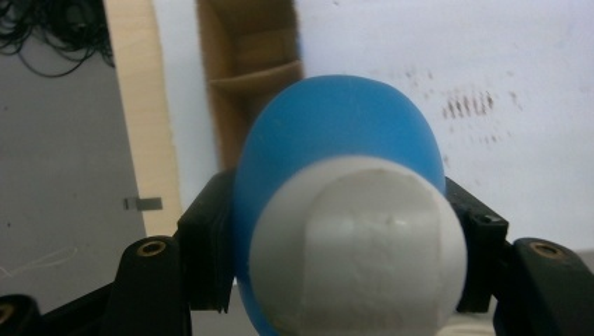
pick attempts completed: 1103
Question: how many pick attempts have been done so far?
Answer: 1103 pick attempts

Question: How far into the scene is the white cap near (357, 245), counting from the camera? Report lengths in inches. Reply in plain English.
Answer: The camera is 2.2in from the white cap near (357, 245).

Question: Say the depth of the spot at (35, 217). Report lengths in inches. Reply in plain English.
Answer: Looks like 49.3in.

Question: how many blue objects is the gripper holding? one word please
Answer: one

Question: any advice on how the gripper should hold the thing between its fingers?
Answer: keep a firm, even grip on both sides without squeezing too hard.

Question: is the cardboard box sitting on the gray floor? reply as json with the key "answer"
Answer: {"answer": "no"}

